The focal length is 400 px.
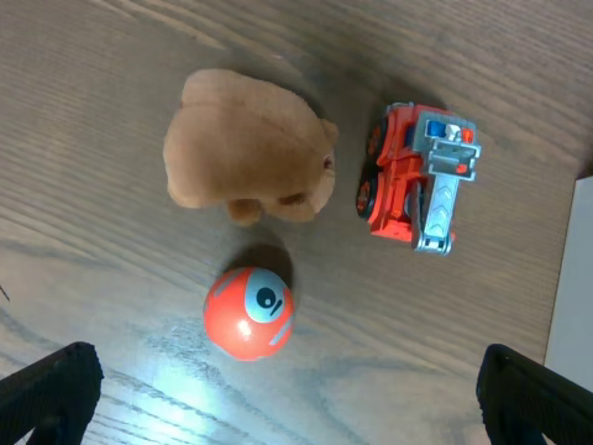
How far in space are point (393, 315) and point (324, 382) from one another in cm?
7.0

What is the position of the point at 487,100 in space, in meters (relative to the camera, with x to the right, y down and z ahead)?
(0.153, -0.098, 0.325)

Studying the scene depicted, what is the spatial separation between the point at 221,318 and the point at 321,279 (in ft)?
0.287

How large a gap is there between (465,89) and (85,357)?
0.327 metres

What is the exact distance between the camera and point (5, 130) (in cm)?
28.3

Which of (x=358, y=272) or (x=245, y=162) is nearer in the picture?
(x=245, y=162)

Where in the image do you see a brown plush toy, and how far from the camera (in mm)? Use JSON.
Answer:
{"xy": [243, 156], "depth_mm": 215}

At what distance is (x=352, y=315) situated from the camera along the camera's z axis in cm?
29.6

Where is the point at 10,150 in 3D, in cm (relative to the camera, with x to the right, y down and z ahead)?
(-20.8, -5.2, 28.2)

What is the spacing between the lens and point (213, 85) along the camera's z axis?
0.222 m

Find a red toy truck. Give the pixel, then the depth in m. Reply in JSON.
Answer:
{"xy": [416, 173], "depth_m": 0.245}

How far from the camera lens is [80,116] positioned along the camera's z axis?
0.290 m

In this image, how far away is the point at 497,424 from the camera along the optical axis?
0.088 meters

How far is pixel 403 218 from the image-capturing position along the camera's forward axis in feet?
0.836

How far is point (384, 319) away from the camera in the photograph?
0.980 ft

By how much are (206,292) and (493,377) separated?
226 millimetres

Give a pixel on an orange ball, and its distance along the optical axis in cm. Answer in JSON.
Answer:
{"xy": [250, 313], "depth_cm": 23.3}

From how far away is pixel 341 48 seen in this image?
1.039 ft

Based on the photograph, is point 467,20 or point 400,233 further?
point 467,20

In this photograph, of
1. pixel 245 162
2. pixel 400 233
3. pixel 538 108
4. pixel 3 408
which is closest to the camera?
pixel 3 408
